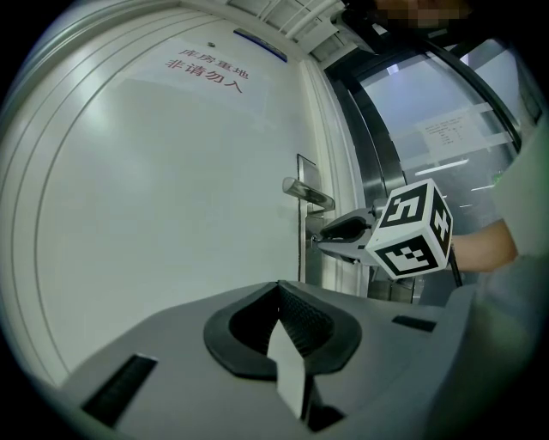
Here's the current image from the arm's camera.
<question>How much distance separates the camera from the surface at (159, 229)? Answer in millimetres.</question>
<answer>approx. 130 mm</answer>
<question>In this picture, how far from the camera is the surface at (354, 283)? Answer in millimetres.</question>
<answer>approx. 300 mm</answer>
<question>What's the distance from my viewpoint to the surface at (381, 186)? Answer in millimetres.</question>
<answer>approx. 533 mm</answer>
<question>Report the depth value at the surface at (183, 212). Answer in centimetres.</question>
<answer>approx. 14.9 cm</answer>
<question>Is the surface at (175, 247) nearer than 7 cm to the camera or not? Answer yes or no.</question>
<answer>no</answer>
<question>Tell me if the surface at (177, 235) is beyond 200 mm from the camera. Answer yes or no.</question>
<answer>no</answer>
